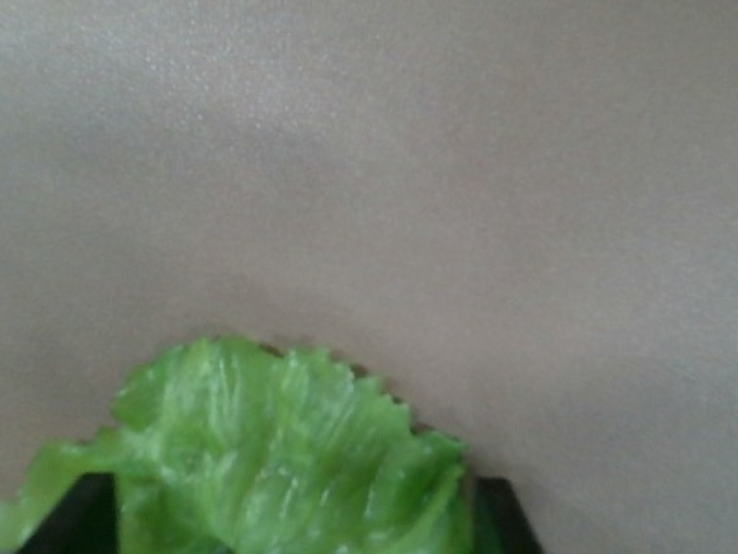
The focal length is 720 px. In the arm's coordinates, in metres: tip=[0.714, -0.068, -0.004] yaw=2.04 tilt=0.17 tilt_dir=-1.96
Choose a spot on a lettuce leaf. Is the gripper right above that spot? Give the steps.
Lettuce leaf: pixel (270, 426)
Going straight down, the gripper lands at: (299, 502)
Gap right in the picture ≈ -0.003 m
Gap up in the picture ≈ 0.020 m
Picture right, in the arm's axes = (cos(yaw), sin(yaw)) = (cos(2.04), sin(2.04)) = (-0.452, 0.892)
Picture up, in the arm's axes = (-sin(yaw), cos(yaw)) = (-0.892, -0.452)
Move = gap right * picture right + gap up * picture up = -0.003 * (-0.452, 0.892) + 0.020 * (-0.892, -0.452) = (-0.016, -0.012) m
Goal = tip + move = (0.714, -0.068) + (-0.016, -0.012) = (0.698, -0.080) m
Distance to move = sqrt((-0.016)^2 + (-0.012)^2) = 0.02000 m
Lined up (within 0.02 m)? 0.02000 >= 0.02, so no
